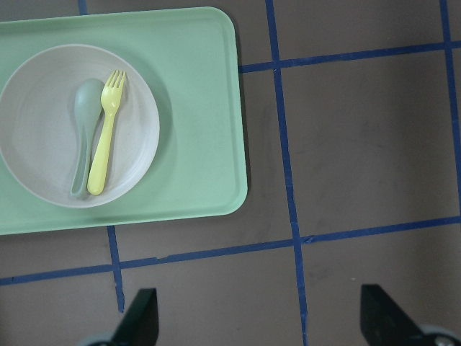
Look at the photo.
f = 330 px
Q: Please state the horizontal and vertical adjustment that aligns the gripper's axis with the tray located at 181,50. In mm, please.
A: It's 80 millimeters left and 189 millimeters up.
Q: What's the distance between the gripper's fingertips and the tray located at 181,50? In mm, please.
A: 359 millimeters in a straight line.
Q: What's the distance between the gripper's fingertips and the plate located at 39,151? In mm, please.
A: 387 millimeters in a straight line.
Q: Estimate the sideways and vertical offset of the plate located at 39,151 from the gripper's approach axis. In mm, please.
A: Go 264 millimeters left and 59 millimeters up.
